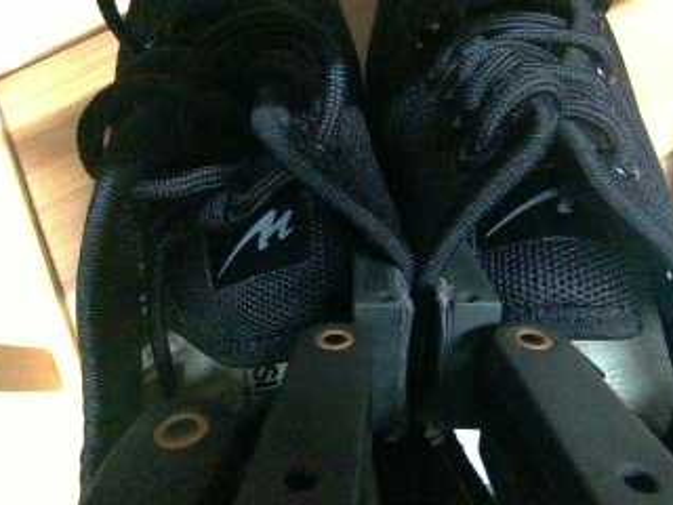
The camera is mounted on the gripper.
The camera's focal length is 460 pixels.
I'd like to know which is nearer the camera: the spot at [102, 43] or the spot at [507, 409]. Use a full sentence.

Of the spot at [102, 43] and the spot at [507, 409], nearest the camera position is the spot at [507, 409].

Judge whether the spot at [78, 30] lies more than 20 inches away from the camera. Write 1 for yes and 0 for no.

0

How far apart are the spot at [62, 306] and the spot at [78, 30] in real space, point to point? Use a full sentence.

The actual distance between the spot at [62, 306] and the spot at [78, 30] is close to 5.8 inches.

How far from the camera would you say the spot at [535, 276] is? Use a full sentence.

The depth of the spot at [535, 276] is 3.4 inches.

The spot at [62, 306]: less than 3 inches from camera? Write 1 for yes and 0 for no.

0

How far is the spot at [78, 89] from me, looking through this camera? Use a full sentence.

The distance between the lens and the spot at [78, 89] is 9.4 inches.

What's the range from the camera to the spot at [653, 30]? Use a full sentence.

The spot at [653, 30] sits 8.1 inches from the camera.

